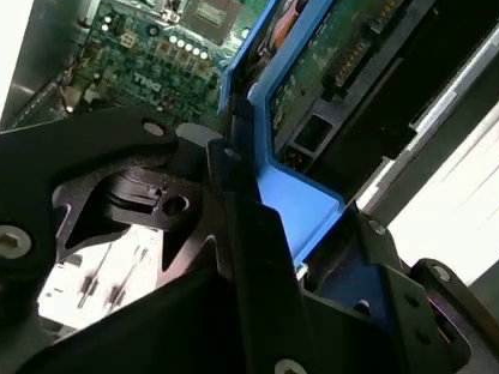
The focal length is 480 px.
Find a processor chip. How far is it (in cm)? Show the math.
Position in the image: (212, 11)
Opposite edges: (189, 3), (233, 25)
Apparent size = √((233 − 189)² + (25 − 3)²) = 49 px
Physical size ≈ 4.1 cm
Distance = focal length × physical size / apparent size = 480 × 4.1 / 49 = 40.2 cm
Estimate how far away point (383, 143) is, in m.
0.128
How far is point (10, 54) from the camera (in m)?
0.279
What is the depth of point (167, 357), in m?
0.067
